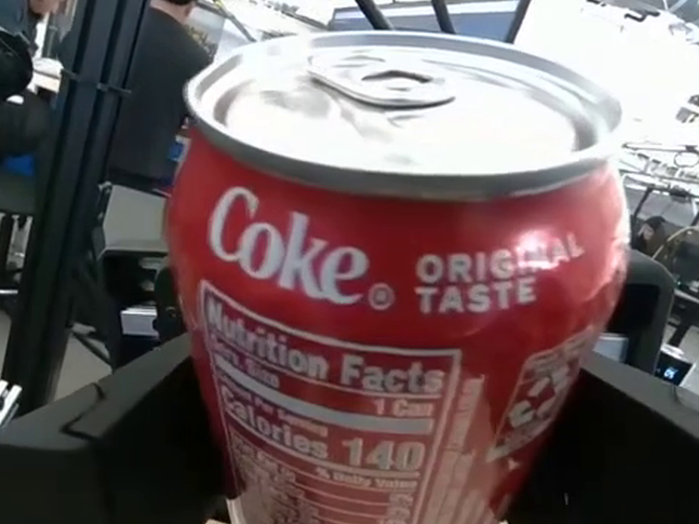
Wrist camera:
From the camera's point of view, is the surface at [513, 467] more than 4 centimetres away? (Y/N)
Y.
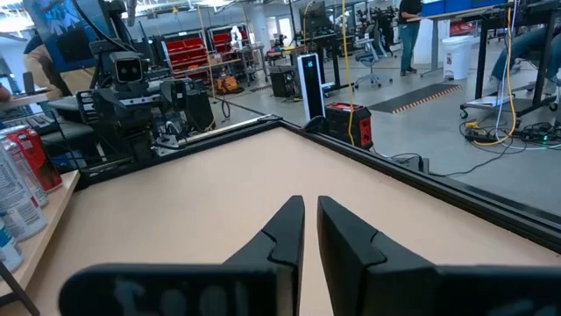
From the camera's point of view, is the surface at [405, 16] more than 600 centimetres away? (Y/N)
N.
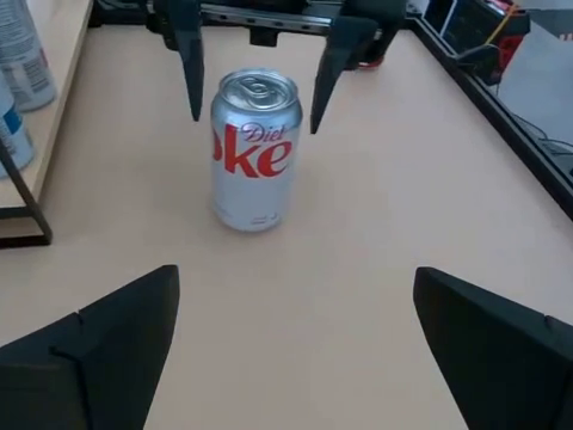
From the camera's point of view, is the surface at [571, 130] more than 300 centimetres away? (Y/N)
N.
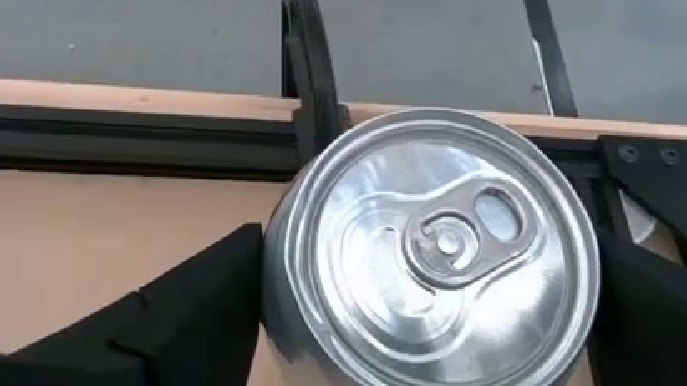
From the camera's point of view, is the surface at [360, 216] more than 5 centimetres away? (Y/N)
Y.
